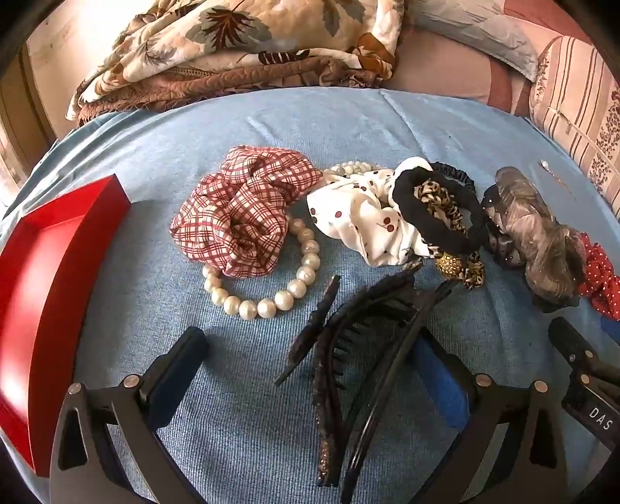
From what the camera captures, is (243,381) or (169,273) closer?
(243,381)

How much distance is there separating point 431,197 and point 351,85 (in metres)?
0.366

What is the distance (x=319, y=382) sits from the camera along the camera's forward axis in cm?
7.7

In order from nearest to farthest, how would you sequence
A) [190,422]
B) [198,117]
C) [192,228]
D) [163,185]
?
[190,422], [192,228], [163,185], [198,117]

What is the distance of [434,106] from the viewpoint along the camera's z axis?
0.917ft

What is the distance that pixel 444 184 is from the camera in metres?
0.106

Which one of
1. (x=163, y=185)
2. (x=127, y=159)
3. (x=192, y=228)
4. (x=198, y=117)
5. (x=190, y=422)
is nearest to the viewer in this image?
(x=190, y=422)

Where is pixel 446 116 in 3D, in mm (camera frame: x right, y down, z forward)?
(200, -206, 256)

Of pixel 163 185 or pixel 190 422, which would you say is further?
pixel 163 185

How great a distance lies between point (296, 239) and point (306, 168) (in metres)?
0.041

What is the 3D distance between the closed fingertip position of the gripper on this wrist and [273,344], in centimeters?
3.2

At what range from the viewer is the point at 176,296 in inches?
4.60

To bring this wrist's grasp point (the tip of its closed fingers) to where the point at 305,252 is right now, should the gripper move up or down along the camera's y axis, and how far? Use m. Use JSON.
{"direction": "up", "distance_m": 0.038}

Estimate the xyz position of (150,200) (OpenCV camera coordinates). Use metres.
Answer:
(-0.135, -0.050, 0.167)

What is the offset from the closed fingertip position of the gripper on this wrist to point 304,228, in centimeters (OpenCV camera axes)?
(-0.2, -5.2, 0.6)

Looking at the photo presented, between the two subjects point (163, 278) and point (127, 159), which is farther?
point (127, 159)

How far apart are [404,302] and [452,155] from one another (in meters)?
0.187

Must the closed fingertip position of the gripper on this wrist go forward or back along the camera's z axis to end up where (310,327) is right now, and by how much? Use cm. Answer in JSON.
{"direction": "back", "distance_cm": 3.9}

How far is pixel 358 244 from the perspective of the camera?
0.110m

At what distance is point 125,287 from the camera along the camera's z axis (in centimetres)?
12.0

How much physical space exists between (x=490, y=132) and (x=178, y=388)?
1.437 ft

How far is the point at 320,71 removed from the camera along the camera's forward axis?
0.320 meters

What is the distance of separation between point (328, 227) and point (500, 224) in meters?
0.102

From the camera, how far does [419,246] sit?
10.4cm

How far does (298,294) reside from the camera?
0.373 feet

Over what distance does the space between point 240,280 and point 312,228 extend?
52 mm

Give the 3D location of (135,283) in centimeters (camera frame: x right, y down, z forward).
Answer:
(-11.0, 1.5, 12.2)
